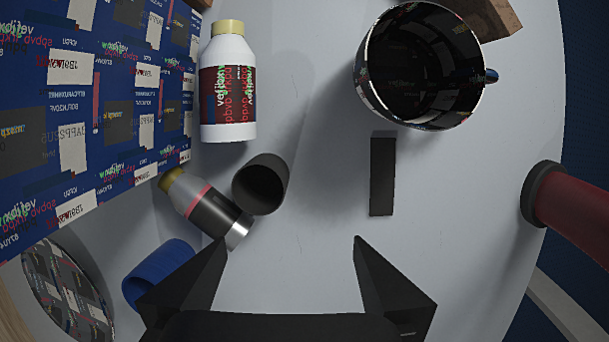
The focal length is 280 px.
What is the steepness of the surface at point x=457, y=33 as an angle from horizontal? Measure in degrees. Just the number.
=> 89
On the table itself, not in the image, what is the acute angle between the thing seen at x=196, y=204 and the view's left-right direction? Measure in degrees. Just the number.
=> 39
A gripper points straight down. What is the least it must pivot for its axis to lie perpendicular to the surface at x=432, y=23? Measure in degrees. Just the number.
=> 88
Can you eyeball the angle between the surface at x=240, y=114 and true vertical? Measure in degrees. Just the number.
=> 49
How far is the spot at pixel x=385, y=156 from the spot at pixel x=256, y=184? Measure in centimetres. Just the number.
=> 13.3
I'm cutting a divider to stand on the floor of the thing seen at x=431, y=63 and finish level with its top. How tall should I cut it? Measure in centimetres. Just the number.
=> 9.1
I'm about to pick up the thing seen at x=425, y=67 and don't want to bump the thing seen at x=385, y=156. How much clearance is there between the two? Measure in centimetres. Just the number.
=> 2.1
